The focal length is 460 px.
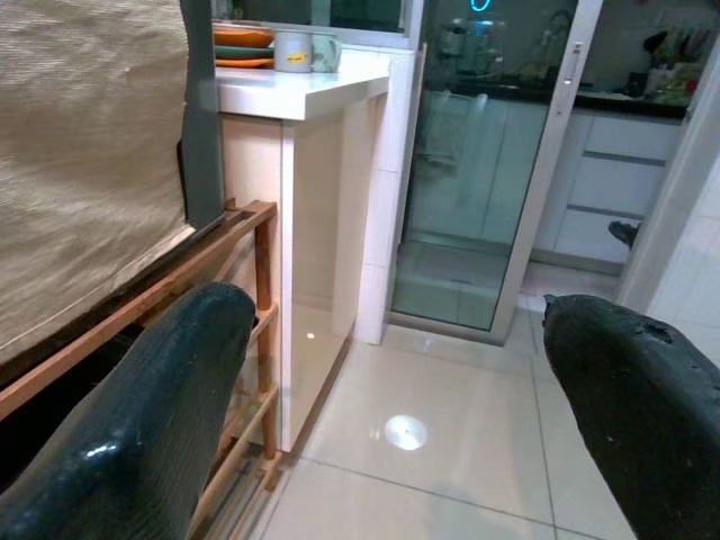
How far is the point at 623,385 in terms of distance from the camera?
0.076m

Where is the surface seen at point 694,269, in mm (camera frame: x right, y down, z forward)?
(806, 16, 1098)

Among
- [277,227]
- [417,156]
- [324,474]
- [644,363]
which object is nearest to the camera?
[644,363]

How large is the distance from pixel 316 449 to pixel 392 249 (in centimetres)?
55.5

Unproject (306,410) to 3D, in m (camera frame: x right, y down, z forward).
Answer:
(-0.116, 0.322, 1.003)

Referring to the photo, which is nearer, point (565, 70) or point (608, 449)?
point (608, 449)

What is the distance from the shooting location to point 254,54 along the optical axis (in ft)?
3.172

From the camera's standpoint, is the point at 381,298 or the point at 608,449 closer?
the point at 608,449

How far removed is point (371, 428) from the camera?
3.662ft

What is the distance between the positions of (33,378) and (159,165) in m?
0.211

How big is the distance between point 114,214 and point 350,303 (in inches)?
35.00

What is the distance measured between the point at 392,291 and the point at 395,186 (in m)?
0.385

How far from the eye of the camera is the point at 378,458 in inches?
41.02

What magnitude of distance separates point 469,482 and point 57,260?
3.100 ft

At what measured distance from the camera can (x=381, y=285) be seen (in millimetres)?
1318

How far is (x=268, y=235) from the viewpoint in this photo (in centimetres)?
70.5

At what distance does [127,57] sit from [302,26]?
2.765 feet

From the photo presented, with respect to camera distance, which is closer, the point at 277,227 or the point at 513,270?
the point at 277,227

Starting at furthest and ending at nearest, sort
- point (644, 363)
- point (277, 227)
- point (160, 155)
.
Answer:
point (277, 227)
point (160, 155)
point (644, 363)

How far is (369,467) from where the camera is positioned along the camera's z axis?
101.9 cm

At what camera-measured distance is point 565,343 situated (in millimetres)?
91

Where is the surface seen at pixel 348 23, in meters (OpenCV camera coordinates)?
(-0.029, -0.615, 1.175)

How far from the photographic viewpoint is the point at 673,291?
1.131 meters
